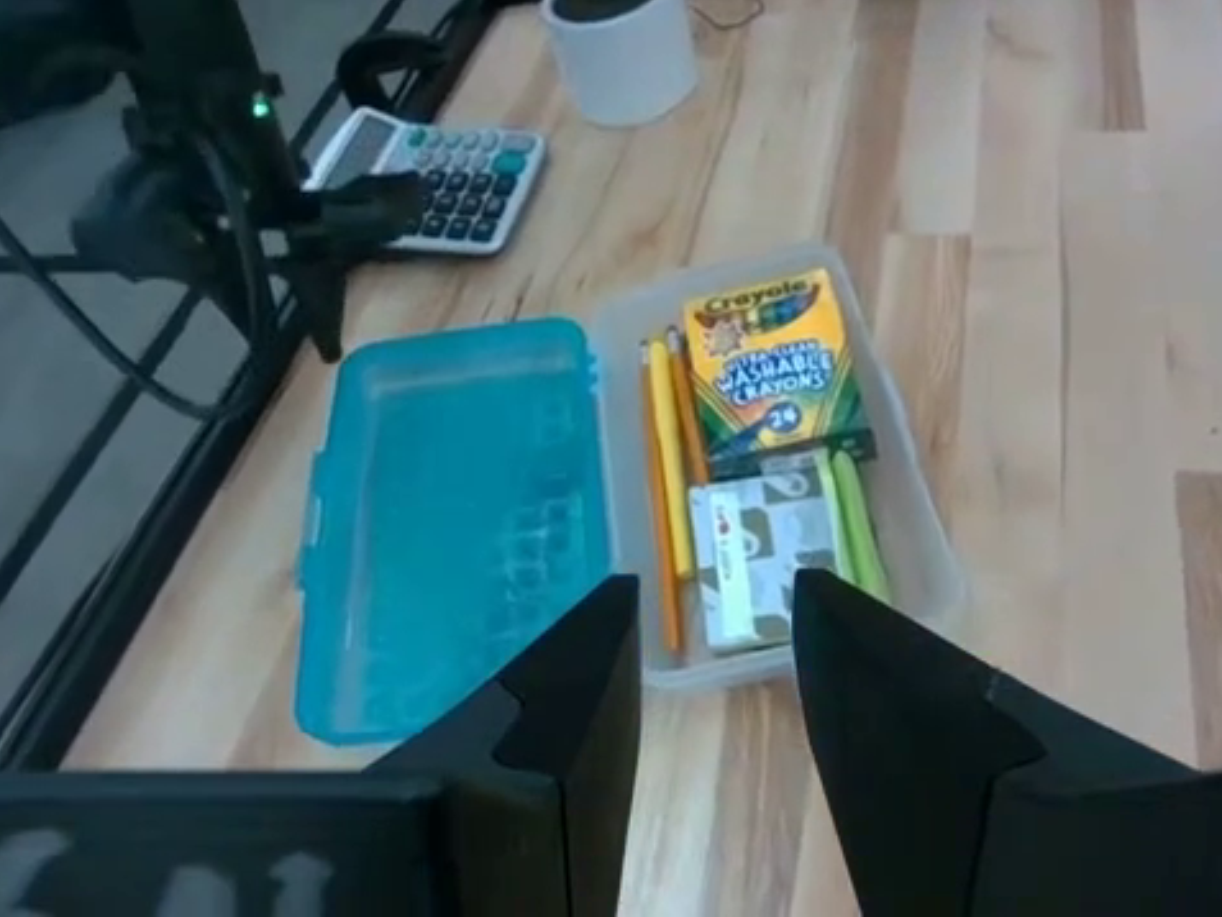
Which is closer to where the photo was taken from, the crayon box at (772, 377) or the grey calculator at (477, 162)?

The crayon box

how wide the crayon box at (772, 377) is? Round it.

Around 7 cm

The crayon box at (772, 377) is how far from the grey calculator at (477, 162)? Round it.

Around 32 cm

